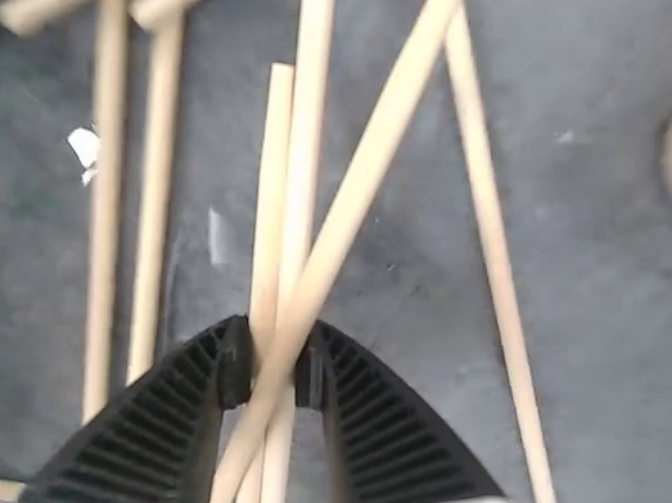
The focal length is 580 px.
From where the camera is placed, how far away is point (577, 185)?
147 millimetres

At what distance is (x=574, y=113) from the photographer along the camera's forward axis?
14.1cm

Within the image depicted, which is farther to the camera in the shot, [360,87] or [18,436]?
[18,436]

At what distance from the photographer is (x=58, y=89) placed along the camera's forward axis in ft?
0.445

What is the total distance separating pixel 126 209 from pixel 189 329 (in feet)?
0.118

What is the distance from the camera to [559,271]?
15.4 centimetres

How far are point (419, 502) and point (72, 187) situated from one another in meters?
0.111

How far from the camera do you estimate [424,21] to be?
5.09 inches

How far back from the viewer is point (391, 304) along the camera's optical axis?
0.155 m

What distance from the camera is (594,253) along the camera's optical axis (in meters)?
0.152

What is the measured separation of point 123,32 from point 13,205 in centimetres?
5.3

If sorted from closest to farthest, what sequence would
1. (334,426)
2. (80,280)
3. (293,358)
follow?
(334,426)
(293,358)
(80,280)

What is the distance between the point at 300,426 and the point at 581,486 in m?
0.085

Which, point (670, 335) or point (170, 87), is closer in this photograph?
point (170, 87)

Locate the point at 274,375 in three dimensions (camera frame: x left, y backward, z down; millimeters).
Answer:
(13, -126, 27)

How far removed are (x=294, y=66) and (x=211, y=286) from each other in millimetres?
60

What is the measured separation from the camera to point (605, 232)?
15.1cm

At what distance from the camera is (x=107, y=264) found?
0.146 meters

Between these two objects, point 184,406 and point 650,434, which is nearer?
point 184,406

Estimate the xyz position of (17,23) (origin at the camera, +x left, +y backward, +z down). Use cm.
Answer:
(6.7, -12.0, -4.8)

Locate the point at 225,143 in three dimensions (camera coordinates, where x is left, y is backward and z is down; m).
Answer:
(0.027, -0.141, -0.027)

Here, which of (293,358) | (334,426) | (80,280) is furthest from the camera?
(80,280)

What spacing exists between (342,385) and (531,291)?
69mm
